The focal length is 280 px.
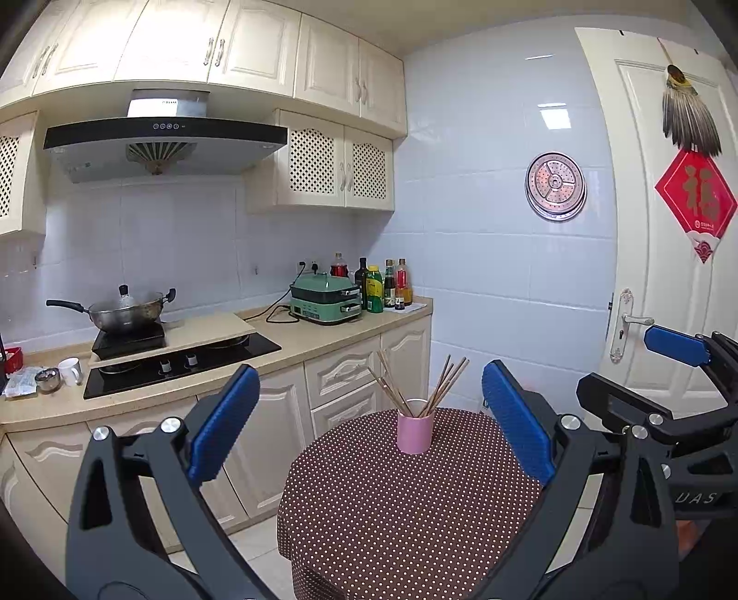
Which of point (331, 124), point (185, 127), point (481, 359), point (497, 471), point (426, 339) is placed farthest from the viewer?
point (426, 339)

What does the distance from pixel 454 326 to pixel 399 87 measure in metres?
1.417

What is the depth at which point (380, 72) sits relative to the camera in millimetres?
1256

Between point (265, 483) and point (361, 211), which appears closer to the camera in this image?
point (265, 483)

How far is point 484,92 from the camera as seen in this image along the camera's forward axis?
1.104 m

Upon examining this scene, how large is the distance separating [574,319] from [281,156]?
1.452m

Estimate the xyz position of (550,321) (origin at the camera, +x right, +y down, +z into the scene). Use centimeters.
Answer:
(80.3, 15.4, 108.8)

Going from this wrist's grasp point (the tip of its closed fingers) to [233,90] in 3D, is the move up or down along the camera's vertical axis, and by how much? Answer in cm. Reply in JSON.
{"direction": "up", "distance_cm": 76.7}

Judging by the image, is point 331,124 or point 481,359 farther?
point 481,359

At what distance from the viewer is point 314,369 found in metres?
1.018

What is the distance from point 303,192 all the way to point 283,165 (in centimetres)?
15.8

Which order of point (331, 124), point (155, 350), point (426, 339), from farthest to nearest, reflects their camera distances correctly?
point (426, 339)
point (331, 124)
point (155, 350)

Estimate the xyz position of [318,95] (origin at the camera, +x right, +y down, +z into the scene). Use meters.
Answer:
(-0.229, -0.837, 1.027)

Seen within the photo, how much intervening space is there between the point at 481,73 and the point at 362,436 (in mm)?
1645

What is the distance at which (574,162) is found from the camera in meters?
0.896

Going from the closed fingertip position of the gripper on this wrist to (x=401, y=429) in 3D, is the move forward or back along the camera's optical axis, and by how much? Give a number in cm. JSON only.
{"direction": "forward", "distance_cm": 43.4}

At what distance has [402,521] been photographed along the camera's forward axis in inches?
14.70

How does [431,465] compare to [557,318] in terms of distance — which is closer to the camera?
[431,465]

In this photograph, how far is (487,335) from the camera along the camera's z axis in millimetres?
1327

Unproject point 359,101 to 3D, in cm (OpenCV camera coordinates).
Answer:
(-5.7, -91.4, 119.1)

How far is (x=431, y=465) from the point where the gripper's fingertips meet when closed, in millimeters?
539

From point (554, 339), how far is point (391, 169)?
4.166ft

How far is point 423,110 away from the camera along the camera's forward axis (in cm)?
136.9

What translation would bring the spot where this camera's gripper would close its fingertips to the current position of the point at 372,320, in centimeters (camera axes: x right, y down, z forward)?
(0.7, 12.2, 120.1)

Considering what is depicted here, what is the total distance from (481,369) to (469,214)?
0.793 meters

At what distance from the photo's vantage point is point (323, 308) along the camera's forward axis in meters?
1.237

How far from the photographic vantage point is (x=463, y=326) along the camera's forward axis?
1.418 meters
